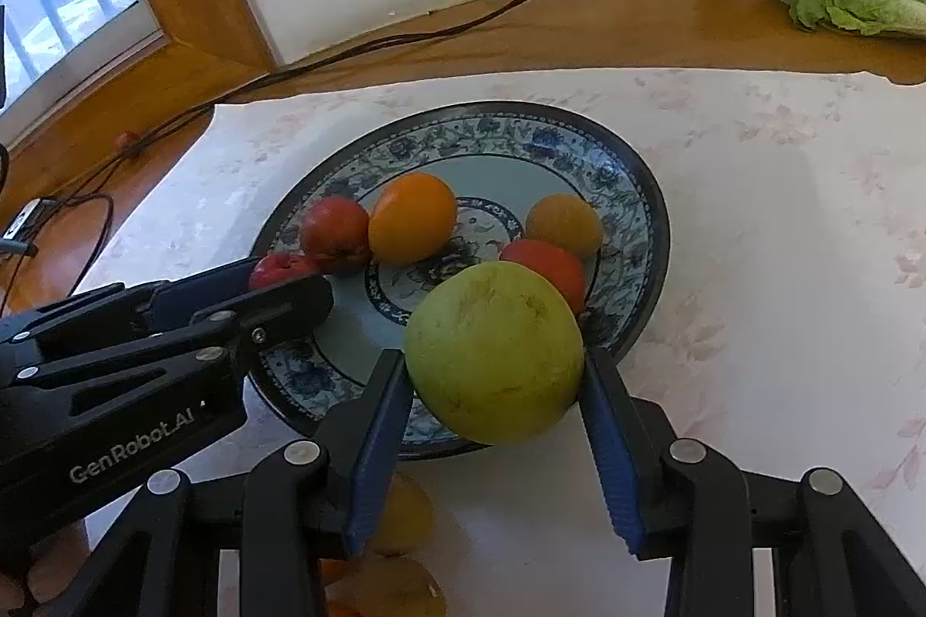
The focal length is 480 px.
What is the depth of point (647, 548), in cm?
6.5
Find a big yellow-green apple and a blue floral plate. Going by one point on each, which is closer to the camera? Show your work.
Big yellow-green apple: pixel (493, 349), depth ≈ 10.0 cm
Blue floral plate: pixel (622, 173), depth ≈ 19.1 cm
Compare the depths: 10.0 < 19.1
Answer: big yellow-green apple
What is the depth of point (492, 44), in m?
0.355
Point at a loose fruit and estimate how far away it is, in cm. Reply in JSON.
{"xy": [395, 596], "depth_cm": 9.6}
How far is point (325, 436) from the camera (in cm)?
8.4
